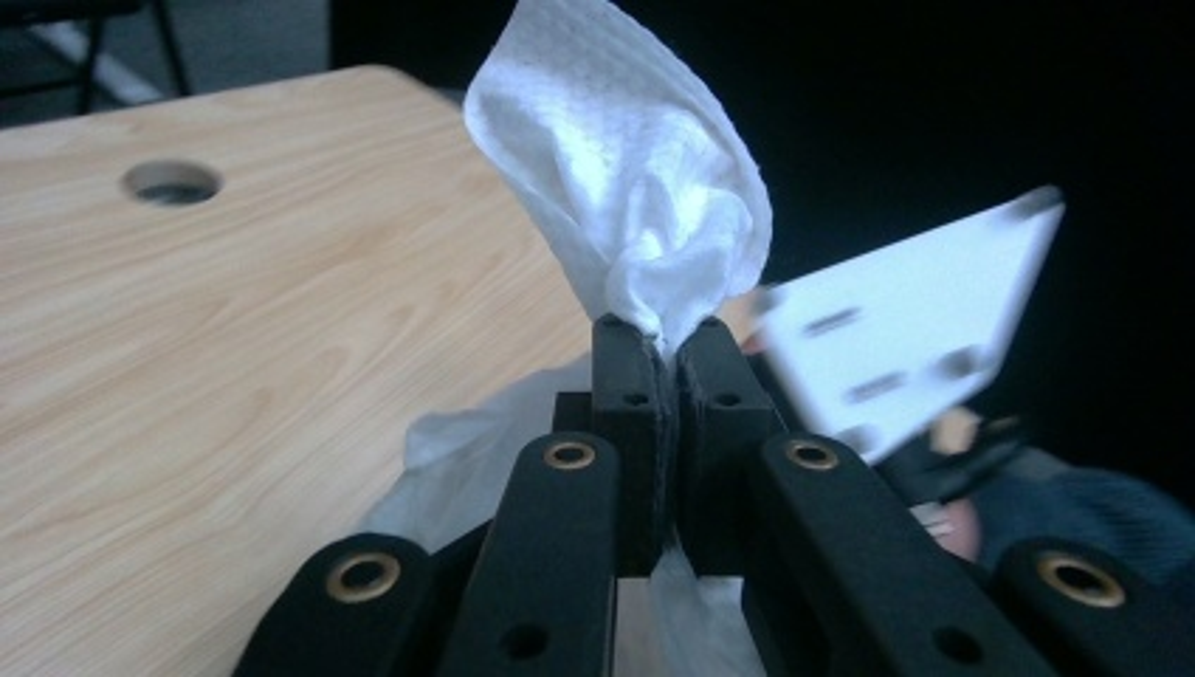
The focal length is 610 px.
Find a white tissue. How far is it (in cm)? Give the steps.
Location: (596, 119)
Edges: (537, 219), (716, 101)
Apparent span = √((716 - 537)² + (219 - 101)²) = 214 px
Physical span ≈ 4.0 cm
Distance = focal length × physical span / apparent span = 610 × 4.0 / 214 = 11.4 cm
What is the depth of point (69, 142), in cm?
36.2
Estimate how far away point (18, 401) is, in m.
0.245
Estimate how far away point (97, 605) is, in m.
0.205
